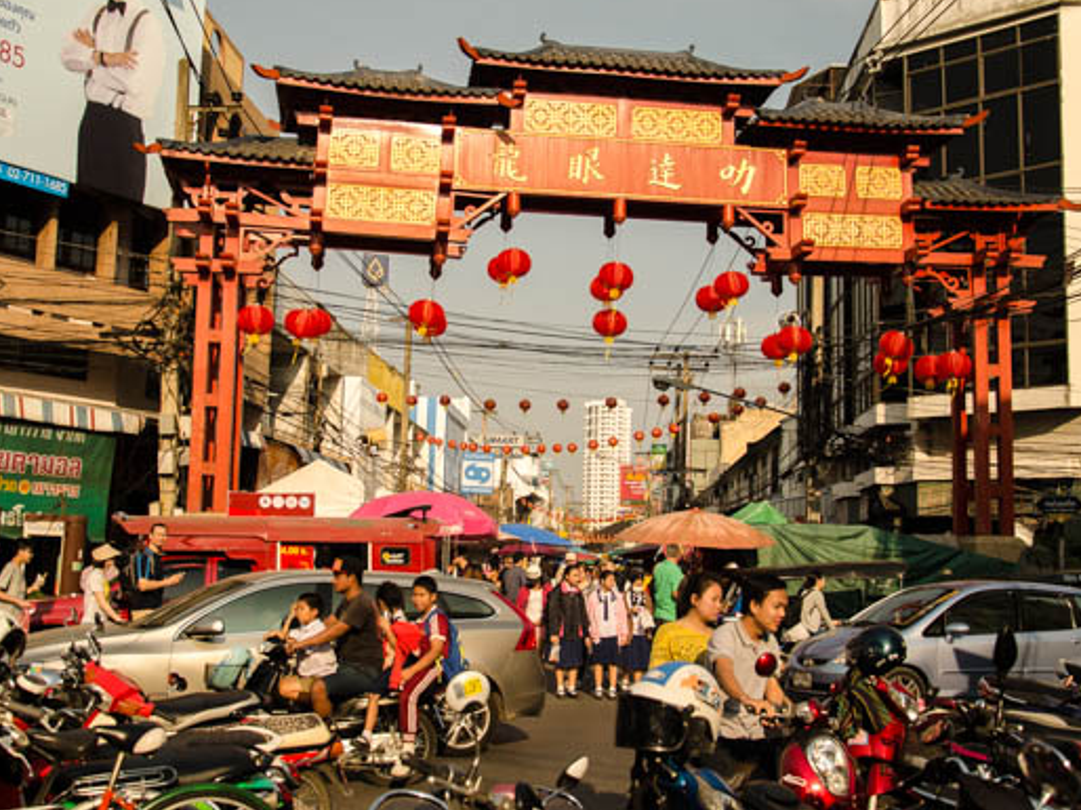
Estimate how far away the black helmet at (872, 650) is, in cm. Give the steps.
Endpoints: (846, 650), (906, 650)
Real span ~ 32.2 cm
Span in the image = 906 - 846 = 60 px
Focal length ~ 1070 px
Depth = focal length * real span / span in the image = 1070 * 32.2 / 60 = 574.2 cm
